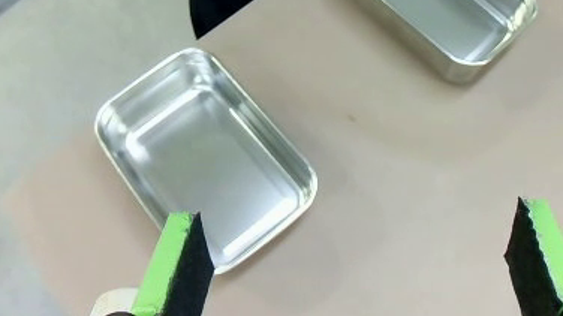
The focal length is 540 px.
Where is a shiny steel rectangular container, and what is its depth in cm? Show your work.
Position in the image: (193, 147)
Edge pixels: (146, 209), (259, 109)
Apparent size = sqrt((259 - 146)^2 + (209 - 109)^2) = 151 px
Real size ≈ 13.2 cm
Depth = focal length * real size / apparent size = 540 * 13.2 / 151 = 47.2 cm
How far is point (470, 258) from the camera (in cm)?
45.3
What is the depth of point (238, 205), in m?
0.47
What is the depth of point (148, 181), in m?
0.48
